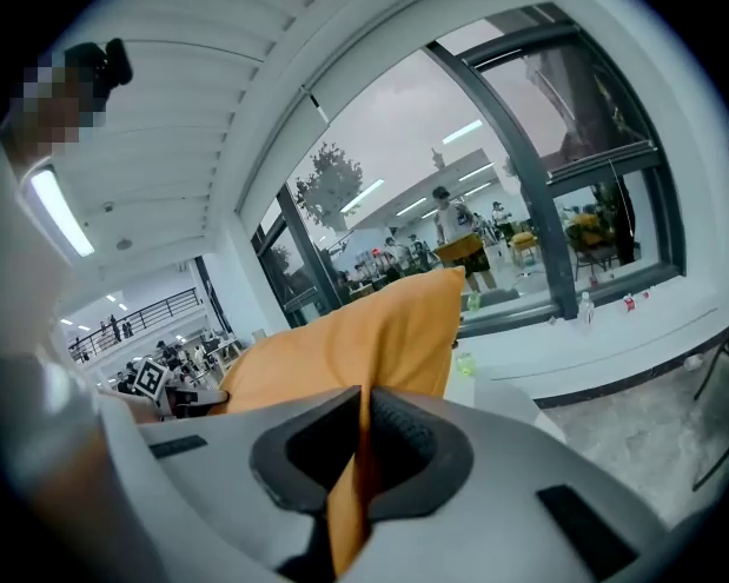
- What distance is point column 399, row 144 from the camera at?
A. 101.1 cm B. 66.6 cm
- A
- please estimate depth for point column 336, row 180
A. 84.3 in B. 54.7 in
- B
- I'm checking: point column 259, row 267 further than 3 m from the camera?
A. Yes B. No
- B
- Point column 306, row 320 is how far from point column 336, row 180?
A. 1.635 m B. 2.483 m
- A
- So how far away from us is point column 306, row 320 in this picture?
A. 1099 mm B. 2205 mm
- B
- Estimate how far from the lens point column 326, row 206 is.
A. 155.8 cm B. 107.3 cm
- A
